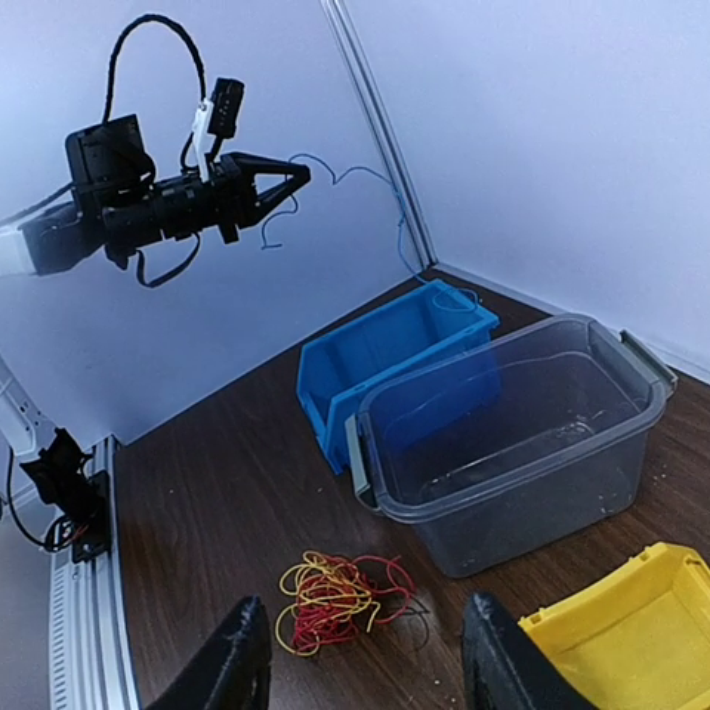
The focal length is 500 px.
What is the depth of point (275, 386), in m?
0.81
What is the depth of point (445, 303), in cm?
64.4
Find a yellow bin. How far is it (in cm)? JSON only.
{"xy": [656, 636], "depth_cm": 29.8}
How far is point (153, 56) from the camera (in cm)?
68.3
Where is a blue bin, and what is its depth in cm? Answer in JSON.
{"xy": [432, 324], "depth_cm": 68.4}
